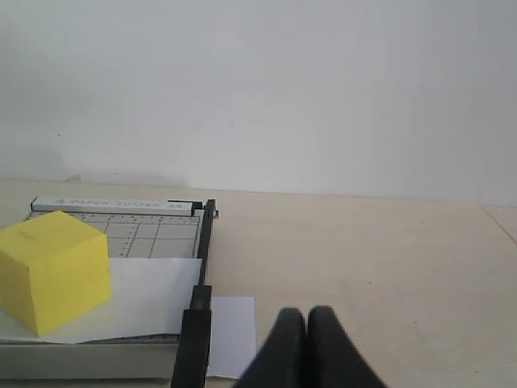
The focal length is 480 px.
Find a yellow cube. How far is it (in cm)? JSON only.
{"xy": [54, 270], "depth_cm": 34.2}
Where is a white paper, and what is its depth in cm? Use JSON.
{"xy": [147, 297], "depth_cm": 39.9}
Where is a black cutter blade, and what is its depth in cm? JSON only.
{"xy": [191, 350], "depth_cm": 31.6}
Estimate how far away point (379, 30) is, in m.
0.600
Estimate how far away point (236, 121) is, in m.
0.643
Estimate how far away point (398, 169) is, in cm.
69.5
